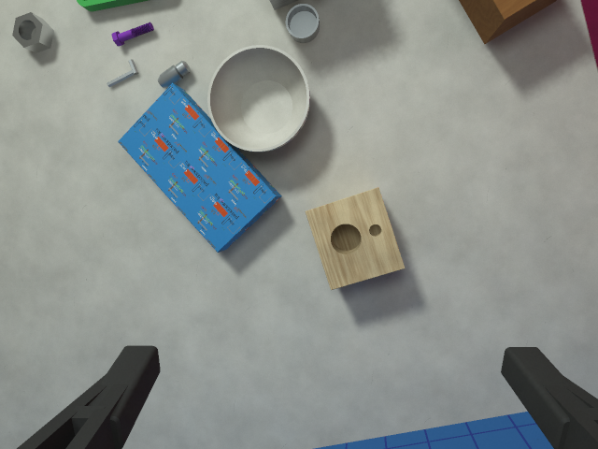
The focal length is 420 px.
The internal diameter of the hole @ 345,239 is 33 millimeters.
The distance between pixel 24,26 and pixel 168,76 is 208 millimeters.
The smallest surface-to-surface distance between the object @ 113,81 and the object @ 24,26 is 93 millimeters.
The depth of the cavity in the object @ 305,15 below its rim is 13 millimeters.
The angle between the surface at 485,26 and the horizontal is 90°.
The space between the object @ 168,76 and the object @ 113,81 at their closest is 32 millimeters.
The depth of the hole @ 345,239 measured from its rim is 34 millimeters.
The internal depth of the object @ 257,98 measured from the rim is 45 millimeters.
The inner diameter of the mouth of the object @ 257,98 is 109 millimeters.
